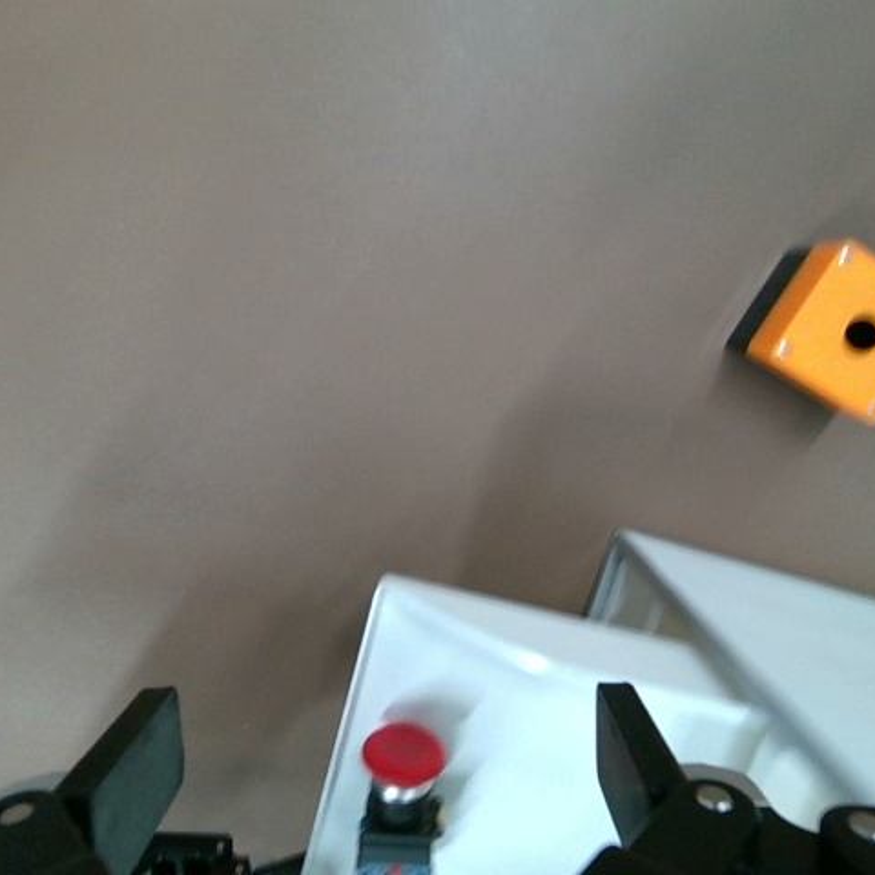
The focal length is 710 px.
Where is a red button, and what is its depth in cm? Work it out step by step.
Location: (403, 755)
Endpoints: (363, 755), (445, 755)
Apparent size = 445 - 363 = 82 px
Actual size ≈ 3.7 cm
Distance from the camera = focal length * actual size / apparent size = 710 * 3.7 / 82 = 32.0 cm
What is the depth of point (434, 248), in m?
0.43
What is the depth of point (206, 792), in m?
0.52
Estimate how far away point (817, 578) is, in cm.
48.3
